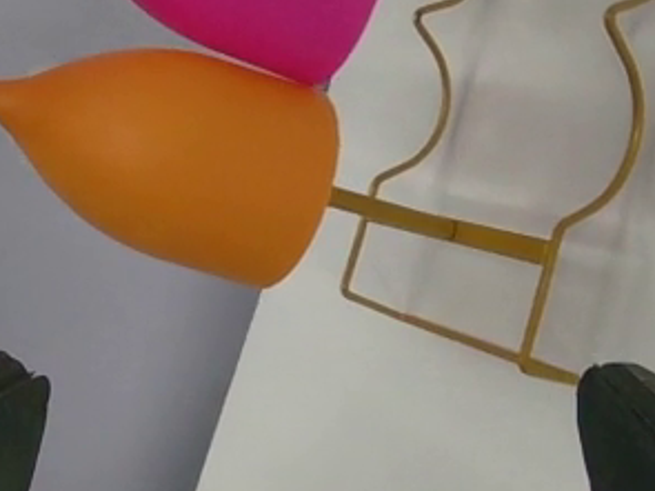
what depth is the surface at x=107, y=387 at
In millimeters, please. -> about 752mm
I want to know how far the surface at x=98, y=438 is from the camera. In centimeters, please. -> about 76.1cm
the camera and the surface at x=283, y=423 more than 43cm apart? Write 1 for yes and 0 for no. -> 1
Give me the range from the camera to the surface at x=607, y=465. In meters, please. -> about 0.135m
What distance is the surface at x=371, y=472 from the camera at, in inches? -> about 22.9in
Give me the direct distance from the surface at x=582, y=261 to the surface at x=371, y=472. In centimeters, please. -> about 19.2cm
